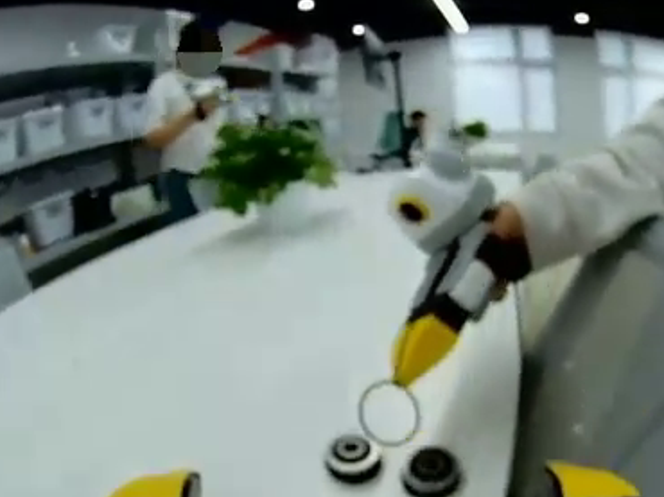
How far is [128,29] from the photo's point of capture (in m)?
2.022

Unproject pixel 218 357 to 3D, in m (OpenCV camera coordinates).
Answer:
(-0.143, 0.132, 0.444)

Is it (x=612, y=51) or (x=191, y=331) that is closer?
(x=191, y=331)

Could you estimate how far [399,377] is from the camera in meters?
0.235

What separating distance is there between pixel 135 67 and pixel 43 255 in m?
1.355

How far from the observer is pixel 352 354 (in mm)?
418

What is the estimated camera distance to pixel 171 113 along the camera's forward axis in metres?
1.595

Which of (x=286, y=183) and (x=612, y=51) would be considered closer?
(x=286, y=183)

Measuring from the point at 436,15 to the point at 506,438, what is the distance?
18.608ft

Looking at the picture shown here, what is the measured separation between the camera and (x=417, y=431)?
290 mm

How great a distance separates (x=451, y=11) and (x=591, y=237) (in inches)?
189.77

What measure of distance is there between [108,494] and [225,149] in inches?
32.84

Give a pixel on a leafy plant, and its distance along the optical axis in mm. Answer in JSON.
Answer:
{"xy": [262, 167], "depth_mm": 909}

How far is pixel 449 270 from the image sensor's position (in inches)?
10.72

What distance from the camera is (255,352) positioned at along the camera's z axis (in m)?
0.449

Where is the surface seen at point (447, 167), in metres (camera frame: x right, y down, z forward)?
(0.089, -0.065, 0.286)

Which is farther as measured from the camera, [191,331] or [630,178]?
[191,331]

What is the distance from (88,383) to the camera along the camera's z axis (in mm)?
409
